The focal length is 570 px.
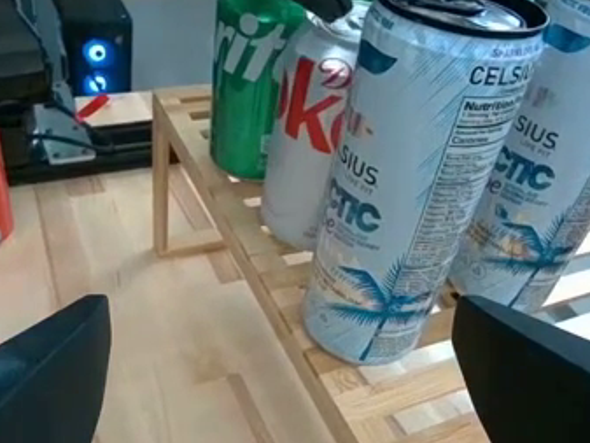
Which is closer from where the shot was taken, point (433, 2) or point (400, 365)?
point (433, 2)

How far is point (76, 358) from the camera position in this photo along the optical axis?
8.3cm

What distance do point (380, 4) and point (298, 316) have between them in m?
0.154

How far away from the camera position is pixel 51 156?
596mm

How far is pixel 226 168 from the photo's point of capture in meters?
0.357

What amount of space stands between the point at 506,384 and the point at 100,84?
2064 mm

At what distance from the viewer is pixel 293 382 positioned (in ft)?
1.478

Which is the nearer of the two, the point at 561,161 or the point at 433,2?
the point at 433,2

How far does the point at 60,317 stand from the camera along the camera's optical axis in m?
0.091

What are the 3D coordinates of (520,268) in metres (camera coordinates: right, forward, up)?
(0.107, 0.282, -0.023)

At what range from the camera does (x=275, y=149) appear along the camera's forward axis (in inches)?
11.35

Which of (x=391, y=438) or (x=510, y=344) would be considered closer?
(x=510, y=344)

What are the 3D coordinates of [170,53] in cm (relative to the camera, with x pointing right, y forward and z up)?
(-64.0, 287.0, 85.8)

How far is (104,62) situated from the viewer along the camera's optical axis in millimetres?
1913

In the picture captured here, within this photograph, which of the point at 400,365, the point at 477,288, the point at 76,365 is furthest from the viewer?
the point at 477,288

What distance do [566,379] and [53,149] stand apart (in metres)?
0.614

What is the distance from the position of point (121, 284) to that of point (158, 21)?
3.008 metres

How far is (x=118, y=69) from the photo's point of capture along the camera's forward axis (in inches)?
76.49

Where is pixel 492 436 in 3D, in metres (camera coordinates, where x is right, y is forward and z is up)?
(0.033, 0.098, -0.036)

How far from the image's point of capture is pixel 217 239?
1.830 feet

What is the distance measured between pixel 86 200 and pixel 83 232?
53mm

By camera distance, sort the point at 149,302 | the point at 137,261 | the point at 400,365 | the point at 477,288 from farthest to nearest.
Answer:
the point at 137,261, the point at 149,302, the point at 477,288, the point at 400,365
